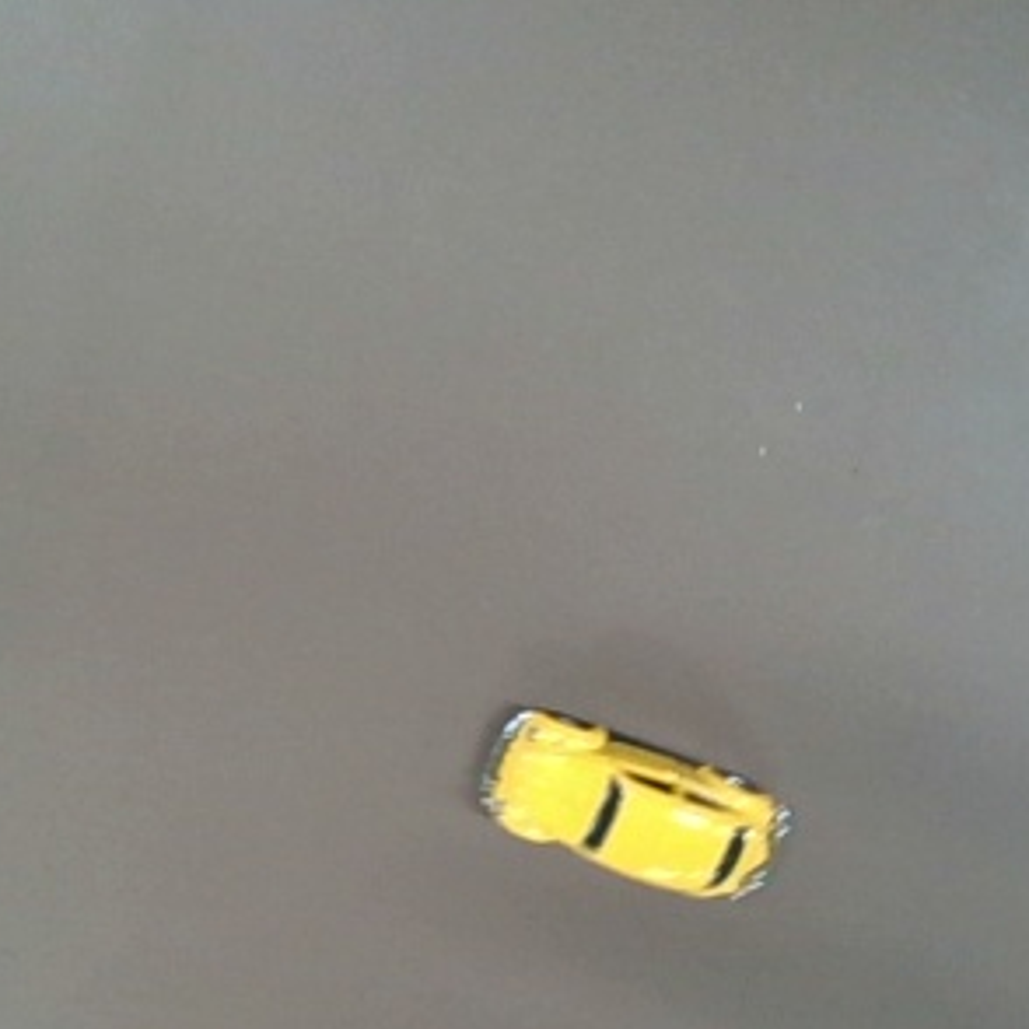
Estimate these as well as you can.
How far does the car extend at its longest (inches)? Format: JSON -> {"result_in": 5}
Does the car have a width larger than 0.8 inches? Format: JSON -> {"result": true}
